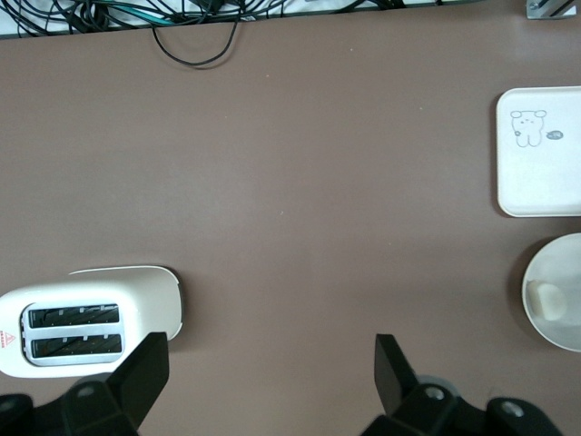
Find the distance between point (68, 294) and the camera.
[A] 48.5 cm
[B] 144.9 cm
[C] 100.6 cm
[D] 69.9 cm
A
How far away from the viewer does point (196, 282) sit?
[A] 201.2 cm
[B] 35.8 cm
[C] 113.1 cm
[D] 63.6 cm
D
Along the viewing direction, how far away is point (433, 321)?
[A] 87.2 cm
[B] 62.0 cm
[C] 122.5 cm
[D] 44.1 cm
B
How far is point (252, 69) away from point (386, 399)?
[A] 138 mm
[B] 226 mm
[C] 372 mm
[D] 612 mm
D
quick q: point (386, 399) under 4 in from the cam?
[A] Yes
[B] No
B
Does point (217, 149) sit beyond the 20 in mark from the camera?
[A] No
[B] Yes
B
